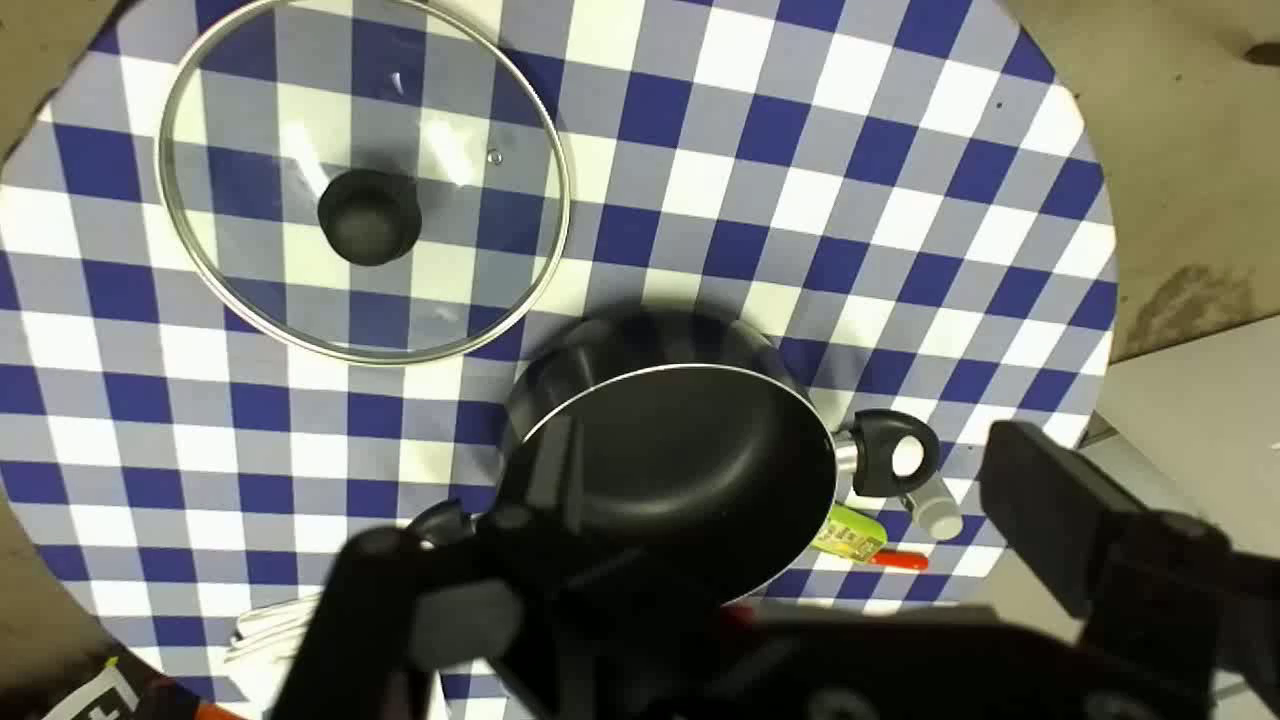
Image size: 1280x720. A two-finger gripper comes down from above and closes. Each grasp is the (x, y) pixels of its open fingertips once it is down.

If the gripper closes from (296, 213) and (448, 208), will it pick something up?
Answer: Yes

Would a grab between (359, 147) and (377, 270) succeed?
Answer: Yes

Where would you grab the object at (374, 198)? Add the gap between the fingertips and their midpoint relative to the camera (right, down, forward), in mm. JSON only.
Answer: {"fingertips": [[305, 181], [436, 238]], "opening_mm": 78, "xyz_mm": [-159, -90, 434]}

